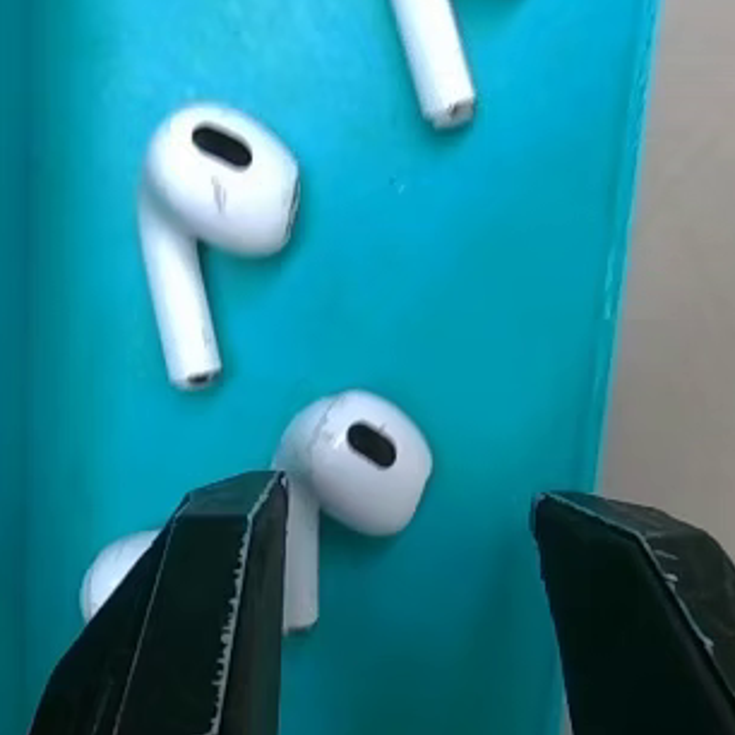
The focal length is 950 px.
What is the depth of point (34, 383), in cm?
11.5
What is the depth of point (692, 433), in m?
0.112
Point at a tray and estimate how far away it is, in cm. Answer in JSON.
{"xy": [445, 284], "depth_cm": 11.1}
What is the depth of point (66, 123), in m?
0.110
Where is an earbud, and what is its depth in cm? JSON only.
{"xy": [222, 178], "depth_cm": 9.9}
